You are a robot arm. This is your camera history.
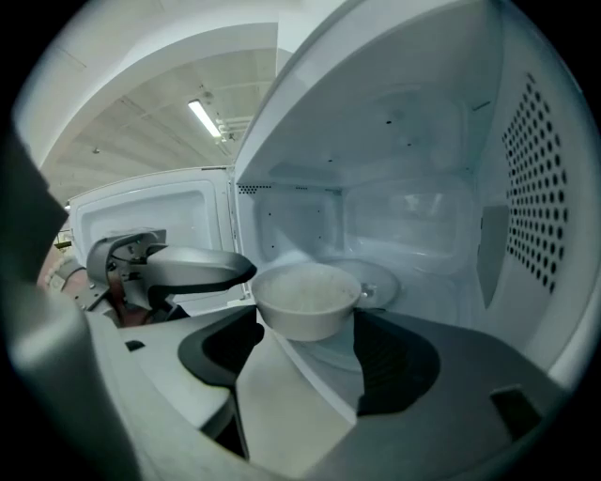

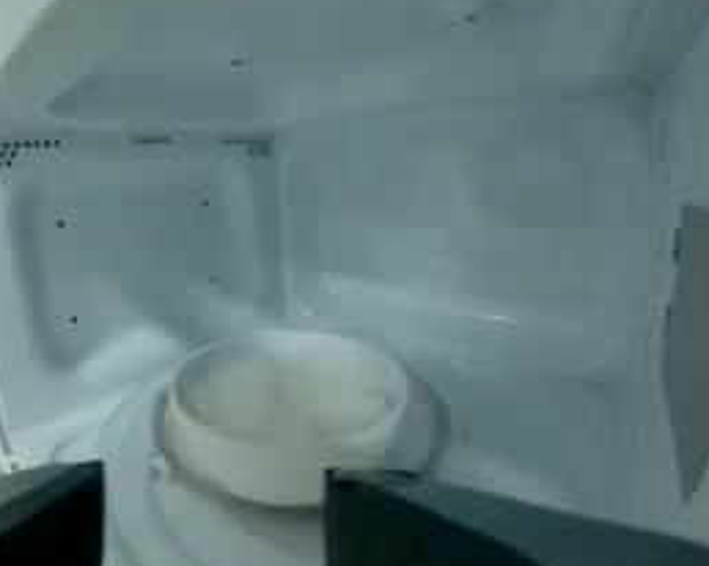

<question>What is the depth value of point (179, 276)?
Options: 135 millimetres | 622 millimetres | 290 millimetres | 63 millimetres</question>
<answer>290 millimetres</answer>
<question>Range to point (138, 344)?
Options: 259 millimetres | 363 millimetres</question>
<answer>259 millimetres</answer>
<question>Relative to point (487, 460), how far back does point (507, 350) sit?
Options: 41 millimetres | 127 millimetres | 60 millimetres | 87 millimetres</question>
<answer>87 millimetres</answer>
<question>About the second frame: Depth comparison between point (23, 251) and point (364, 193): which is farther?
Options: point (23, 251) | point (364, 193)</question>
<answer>point (364, 193)</answer>
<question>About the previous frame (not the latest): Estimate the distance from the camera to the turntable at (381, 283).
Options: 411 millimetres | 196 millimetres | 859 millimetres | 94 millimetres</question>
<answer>196 millimetres</answer>
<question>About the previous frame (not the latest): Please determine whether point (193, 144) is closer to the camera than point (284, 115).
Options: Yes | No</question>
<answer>No</answer>
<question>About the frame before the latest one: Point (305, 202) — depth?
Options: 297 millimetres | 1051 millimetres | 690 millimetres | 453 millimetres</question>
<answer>297 millimetres</answer>
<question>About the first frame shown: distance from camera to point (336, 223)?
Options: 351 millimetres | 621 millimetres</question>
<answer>351 millimetres</answer>
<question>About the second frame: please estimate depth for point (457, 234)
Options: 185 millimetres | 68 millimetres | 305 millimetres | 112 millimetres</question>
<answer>305 millimetres</answer>
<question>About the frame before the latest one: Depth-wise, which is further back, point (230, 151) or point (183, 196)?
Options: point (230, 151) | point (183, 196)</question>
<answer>point (230, 151)</answer>
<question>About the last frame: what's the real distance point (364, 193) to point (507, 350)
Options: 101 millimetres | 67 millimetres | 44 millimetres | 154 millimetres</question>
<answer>154 millimetres</answer>
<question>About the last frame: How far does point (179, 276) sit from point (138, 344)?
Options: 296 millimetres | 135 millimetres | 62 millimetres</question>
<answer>62 millimetres</answer>
